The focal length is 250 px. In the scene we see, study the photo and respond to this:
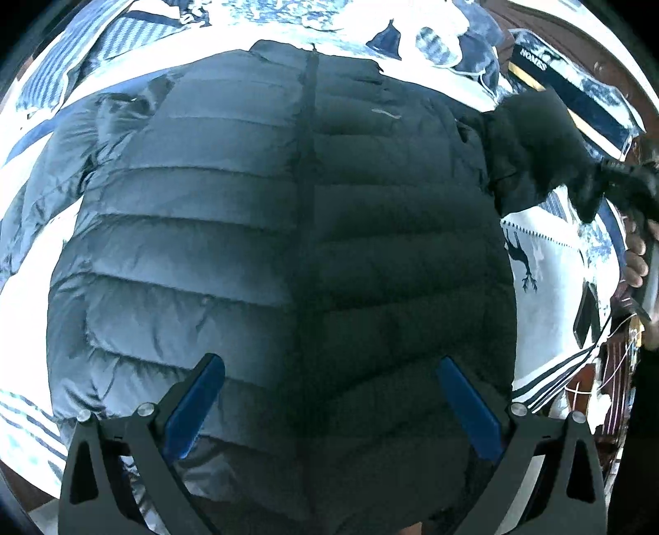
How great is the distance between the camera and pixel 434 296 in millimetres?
246

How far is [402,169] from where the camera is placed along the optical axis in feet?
0.95

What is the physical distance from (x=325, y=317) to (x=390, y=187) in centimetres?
17.1

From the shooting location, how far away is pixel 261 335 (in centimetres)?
19.9

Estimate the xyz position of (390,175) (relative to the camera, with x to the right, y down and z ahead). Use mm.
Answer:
(75, -131, 281)

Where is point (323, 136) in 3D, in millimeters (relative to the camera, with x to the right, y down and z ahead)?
(-7, -179, 272)

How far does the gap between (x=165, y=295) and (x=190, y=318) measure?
0.03 metres

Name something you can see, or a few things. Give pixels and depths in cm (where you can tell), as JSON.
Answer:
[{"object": "gold band", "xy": [594, 135]}, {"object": "bed cover", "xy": [552, 280]}, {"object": "large dark quilted puffer jacket", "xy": [288, 255], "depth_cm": 22.4}]

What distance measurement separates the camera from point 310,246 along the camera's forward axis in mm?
233

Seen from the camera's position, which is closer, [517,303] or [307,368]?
[307,368]

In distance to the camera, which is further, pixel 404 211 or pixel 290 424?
pixel 404 211

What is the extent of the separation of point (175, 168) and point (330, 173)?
0.571ft

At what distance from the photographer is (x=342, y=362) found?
0.687 ft

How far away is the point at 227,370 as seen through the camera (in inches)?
7.13

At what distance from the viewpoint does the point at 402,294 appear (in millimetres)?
241

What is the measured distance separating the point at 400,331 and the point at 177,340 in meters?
0.20

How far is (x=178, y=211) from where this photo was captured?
206mm

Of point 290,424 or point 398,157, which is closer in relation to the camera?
point 290,424
